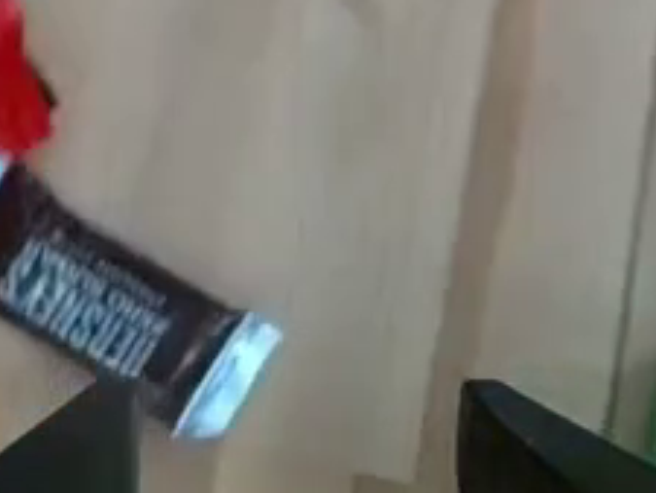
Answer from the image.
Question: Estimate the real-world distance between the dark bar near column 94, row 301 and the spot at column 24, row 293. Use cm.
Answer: 1.4 centimeters

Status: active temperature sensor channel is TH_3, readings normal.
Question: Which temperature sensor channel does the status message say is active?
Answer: The active temperature sensor channel is TH_3.

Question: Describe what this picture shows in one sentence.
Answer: A dark brown Hershey's bar with a silver end lies on a light wooden surface, with part of a red object at the top left and two dark gripper jaws at the bottom.

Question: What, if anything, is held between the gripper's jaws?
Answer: Nothing is held between the gripper's jaws.

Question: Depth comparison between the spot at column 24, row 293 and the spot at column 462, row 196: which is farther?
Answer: The spot at column 462, row 196

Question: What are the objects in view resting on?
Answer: A light wooden surface

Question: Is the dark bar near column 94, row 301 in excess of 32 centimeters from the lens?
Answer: No

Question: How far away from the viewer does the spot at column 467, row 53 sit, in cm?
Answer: 22.9 centimeters

